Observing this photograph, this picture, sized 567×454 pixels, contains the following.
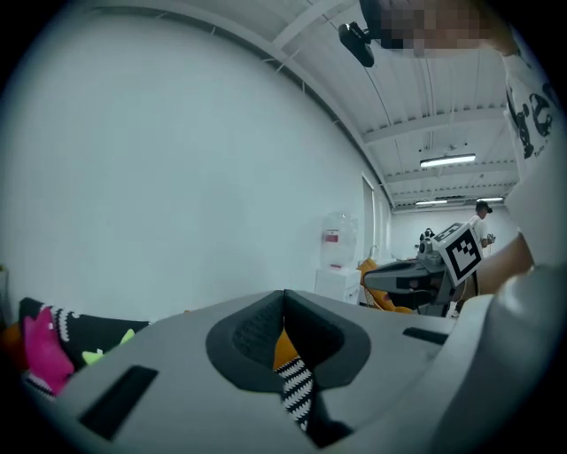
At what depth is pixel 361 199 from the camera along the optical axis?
2.002 m

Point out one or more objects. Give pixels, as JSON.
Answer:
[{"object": "black-and-white striped blanket", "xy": [298, 390]}]

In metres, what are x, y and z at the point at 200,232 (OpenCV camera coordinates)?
(-0.373, 0.033, 0.562)

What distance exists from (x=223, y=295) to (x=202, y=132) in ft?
2.780

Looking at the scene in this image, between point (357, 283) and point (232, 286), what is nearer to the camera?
point (232, 286)

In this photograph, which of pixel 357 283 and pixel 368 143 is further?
pixel 368 143

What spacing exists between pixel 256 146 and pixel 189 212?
1.812 ft

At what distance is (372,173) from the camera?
8.584 feet

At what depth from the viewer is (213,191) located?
0.604 metres

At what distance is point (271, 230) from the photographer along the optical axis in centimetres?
82.0

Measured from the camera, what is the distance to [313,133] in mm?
1158

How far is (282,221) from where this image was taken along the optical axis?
878 millimetres

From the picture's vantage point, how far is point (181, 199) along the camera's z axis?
507 millimetres

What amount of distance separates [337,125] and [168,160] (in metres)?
2.045

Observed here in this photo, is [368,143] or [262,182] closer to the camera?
[262,182]

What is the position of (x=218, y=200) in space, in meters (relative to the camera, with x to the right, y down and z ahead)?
(-0.312, -0.122, 0.618)

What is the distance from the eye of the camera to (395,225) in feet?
13.522

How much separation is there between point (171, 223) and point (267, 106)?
1010 millimetres
